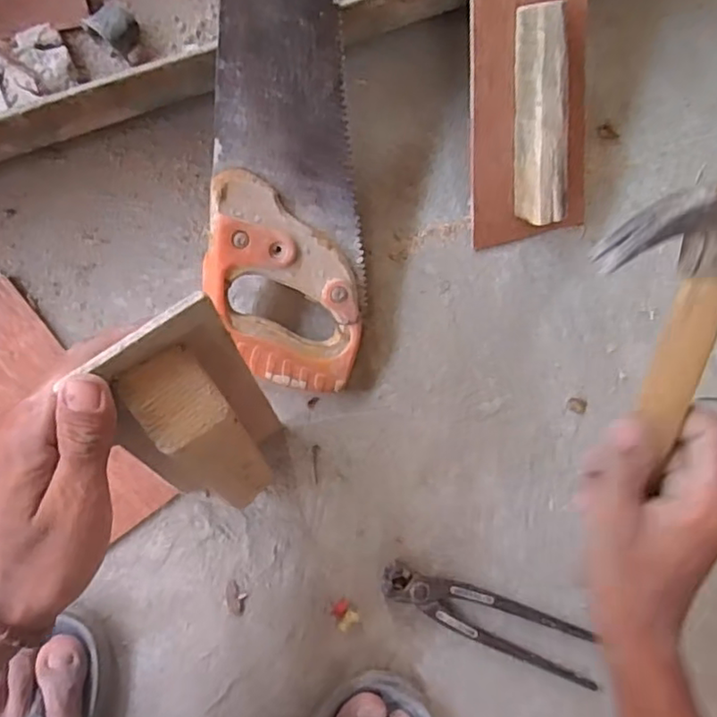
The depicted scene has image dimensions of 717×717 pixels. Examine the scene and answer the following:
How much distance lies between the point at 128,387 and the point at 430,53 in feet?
1.209

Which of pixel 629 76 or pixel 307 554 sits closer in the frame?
pixel 307 554

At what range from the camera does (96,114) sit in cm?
39.6

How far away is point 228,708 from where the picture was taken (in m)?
0.457

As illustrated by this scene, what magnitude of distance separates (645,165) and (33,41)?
0.462m

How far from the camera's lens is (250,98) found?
400 millimetres

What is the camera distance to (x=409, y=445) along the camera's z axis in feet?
1.608

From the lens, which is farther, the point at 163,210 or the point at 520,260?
the point at 520,260

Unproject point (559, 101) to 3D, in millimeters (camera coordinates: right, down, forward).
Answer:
(134, -172, 436)

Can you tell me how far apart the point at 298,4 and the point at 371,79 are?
0.342 feet

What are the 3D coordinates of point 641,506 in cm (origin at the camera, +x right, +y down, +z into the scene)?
(14.7, 7.8, 33.3)

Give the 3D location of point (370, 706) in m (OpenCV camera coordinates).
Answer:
(0.008, 0.257, 0.457)

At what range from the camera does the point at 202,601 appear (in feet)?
1.498

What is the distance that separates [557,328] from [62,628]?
431mm

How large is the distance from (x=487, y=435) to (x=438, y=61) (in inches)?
11.53

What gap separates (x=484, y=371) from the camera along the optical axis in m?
0.507

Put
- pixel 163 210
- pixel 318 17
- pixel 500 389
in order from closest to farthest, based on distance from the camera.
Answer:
pixel 318 17, pixel 163 210, pixel 500 389

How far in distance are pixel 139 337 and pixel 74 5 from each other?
28.2 cm

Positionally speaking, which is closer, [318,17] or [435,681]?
[318,17]

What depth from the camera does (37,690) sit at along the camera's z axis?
40.6 cm

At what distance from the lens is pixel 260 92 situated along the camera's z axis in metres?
0.401

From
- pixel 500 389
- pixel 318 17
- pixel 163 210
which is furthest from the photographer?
pixel 500 389

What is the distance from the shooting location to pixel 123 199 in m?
0.455
